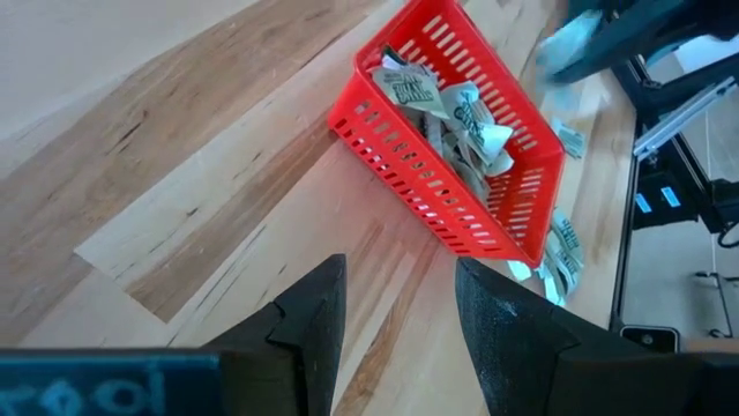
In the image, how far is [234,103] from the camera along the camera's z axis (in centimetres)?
19.2

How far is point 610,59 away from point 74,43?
0.772 feet

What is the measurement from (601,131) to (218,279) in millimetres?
500

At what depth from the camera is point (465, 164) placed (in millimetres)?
241

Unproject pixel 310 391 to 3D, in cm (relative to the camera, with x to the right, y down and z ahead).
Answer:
(-1.2, 3.5, 7.2)

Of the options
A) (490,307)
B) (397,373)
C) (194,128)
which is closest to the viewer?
(490,307)

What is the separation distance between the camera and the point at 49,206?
13.8cm

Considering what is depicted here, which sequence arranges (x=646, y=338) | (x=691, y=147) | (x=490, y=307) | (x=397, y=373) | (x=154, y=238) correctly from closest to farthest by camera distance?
(x=490, y=307)
(x=154, y=238)
(x=397, y=373)
(x=646, y=338)
(x=691, y=147)

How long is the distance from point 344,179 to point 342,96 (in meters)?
0.048

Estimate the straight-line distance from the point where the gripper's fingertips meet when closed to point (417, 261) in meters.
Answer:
0.130

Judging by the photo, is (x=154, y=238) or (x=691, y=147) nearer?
(x=154, y=238)

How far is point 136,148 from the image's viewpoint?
160mm

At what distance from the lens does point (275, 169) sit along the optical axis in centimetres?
19.6

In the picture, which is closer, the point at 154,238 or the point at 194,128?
the point at 154,238

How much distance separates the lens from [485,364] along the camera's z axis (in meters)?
0.089

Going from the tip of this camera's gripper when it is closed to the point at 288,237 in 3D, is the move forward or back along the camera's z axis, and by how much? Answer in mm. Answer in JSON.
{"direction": "forward", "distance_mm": 81}

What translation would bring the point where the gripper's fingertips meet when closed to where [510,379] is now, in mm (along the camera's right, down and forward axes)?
(18, 15, -34)

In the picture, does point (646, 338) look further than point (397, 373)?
Yes

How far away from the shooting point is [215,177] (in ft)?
0.578

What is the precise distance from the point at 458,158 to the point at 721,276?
2.808 m

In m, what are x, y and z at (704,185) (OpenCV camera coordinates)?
(0.550, -0.043, 0.611)

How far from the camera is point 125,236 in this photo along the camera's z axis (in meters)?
0.149

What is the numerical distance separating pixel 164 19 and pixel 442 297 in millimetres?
219

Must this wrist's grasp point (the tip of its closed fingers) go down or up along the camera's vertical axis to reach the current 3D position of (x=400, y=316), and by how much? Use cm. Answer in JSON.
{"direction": "down", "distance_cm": 4.2}

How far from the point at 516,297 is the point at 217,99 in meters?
0.170

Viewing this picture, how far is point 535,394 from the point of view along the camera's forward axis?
0.220ft

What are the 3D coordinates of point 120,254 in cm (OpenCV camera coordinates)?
(-10.0, 1.7, 14.7)
